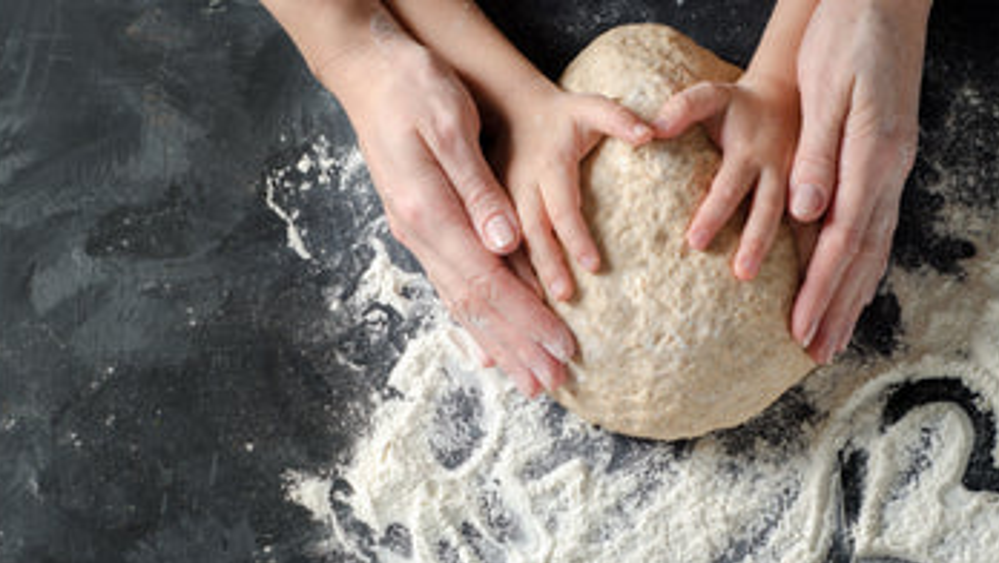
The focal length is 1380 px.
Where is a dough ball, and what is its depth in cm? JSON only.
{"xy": [653, 274], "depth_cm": 64.7}
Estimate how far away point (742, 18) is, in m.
0.759
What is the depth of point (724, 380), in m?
0.663
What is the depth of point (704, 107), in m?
0.640
